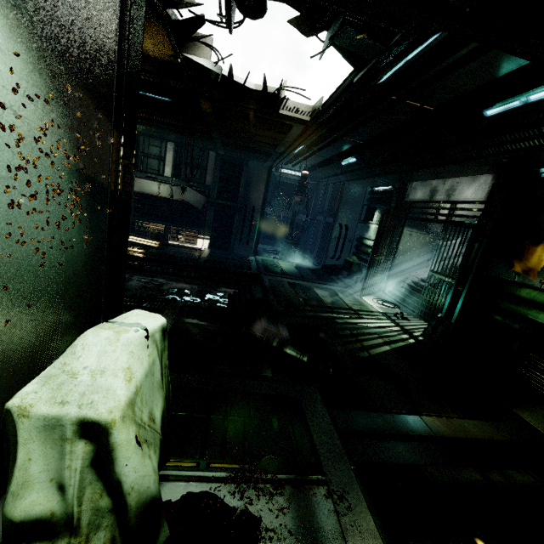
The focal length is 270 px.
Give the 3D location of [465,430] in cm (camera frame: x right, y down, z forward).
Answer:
(271, 222, 381)

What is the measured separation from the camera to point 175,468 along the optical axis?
1.83 metres

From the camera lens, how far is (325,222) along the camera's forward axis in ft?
49.5

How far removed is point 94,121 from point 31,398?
1.68 metres

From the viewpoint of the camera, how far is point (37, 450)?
3.65 feet

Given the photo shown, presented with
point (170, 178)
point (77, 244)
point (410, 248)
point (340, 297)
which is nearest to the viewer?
point (77, 244)

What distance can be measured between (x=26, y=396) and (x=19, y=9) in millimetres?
1607

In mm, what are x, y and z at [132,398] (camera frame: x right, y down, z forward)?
(-669, 604, 1302)

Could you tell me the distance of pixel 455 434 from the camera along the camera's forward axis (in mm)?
3684

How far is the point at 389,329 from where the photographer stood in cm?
713

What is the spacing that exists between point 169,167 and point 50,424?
1255 cm

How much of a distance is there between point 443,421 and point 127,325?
14.6ft

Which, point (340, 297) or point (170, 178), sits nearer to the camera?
point (340, 297)

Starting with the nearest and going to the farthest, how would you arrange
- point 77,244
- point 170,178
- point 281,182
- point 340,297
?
point 77,244, point 340,297, point 170,178, point 281,182

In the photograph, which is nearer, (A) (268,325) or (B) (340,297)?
(A) (268,325)

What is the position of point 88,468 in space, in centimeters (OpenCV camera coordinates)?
(-77, 83, 115)

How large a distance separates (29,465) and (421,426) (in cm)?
421

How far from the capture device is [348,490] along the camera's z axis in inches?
76.0

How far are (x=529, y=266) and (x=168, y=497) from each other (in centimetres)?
714

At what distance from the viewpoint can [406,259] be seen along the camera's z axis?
10750mm

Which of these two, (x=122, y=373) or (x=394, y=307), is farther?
(x=394, y=307)

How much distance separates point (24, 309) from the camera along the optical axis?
1.44 metres

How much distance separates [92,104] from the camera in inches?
68.8
